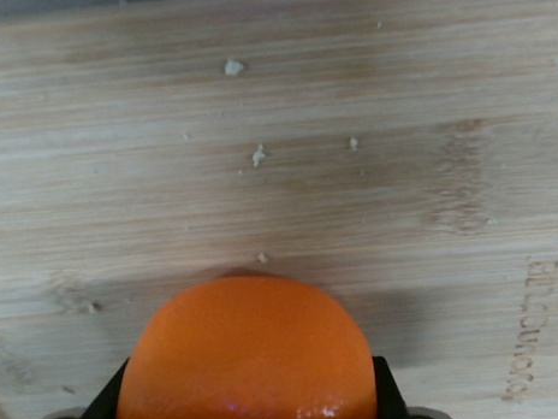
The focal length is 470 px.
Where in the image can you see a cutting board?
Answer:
column 378, row 143
